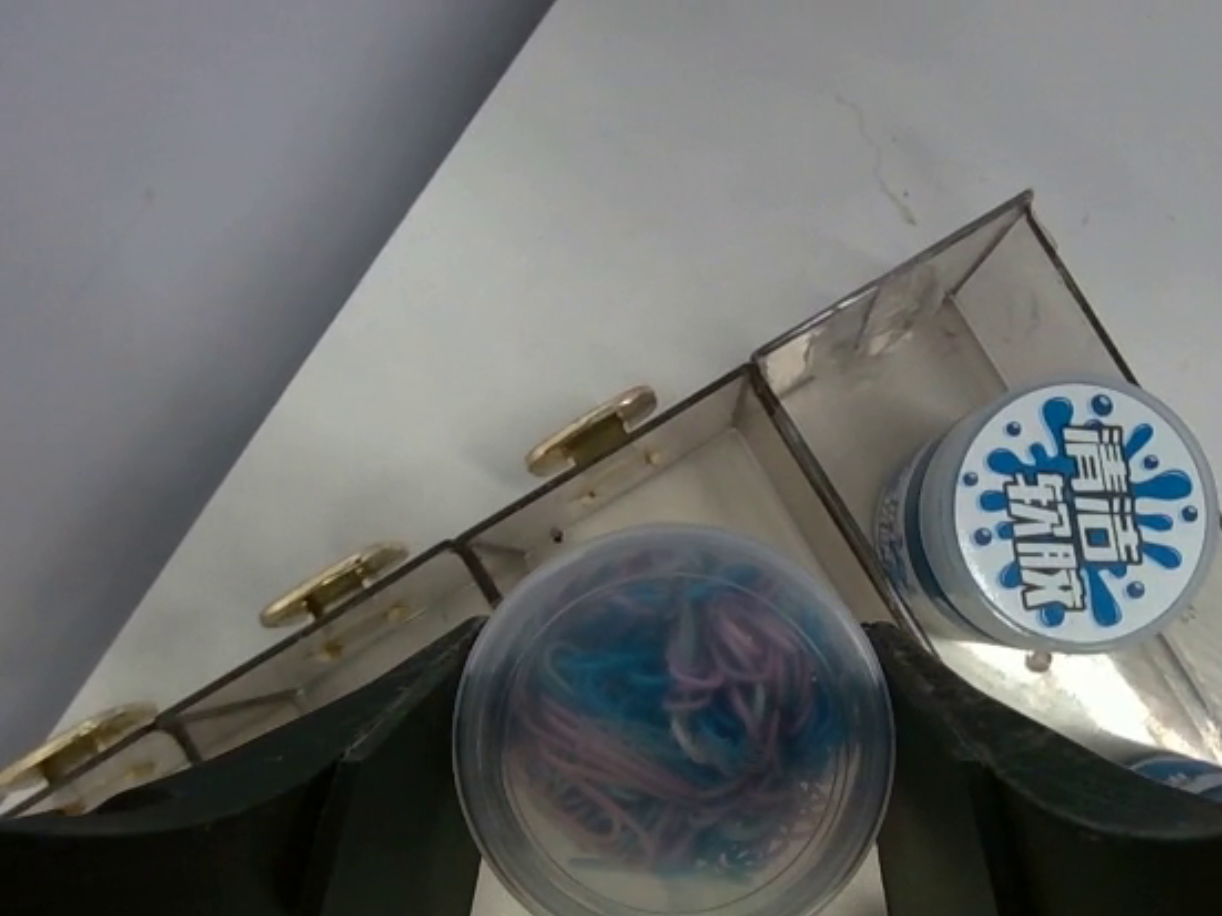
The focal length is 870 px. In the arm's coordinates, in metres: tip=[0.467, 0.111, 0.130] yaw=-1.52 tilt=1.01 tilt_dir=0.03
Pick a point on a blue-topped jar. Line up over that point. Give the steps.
Blue-topped jar: pixel (1072, 513)
Spot straight below the gripper: (682, 637)
Error right in the picture ≈ 0.087 m
Error up in the picture ≈ 0.028 m
Picture right, in the arm's axes = (cos(yaw), sin(yaw)) = (cos(-1.52), sin(-1.52)) = (0.051, -0.999)
Picture up, in the arm's axes = (-sin(yaw), cos(yaw)) = (0.999, 0.051)
Move = error right · picture right + error up · picture up = 0.087 · (0.051, -0.999) + 0.028 · (0.999, 0.051) = (0.032, -0.085) m
Goal = tip + move = (0.467, 0.111) + (0.032, -0.085) = (0.499, 0.026) m
Distance to move = √(0.032² + (-0.085)²) = 0.091 m
Lined up to begin with (within 0.02 m)? 0.091 ≥ 0.02, so no
